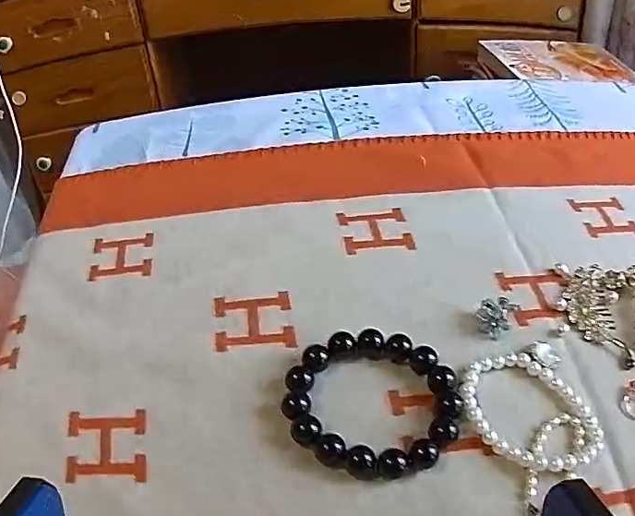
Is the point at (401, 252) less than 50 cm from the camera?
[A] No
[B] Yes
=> B
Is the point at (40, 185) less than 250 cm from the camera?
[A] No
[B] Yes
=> B
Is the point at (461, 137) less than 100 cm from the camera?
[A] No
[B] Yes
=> B
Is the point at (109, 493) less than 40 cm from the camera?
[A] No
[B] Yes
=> B
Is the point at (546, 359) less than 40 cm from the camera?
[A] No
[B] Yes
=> B
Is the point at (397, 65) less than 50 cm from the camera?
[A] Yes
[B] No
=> B
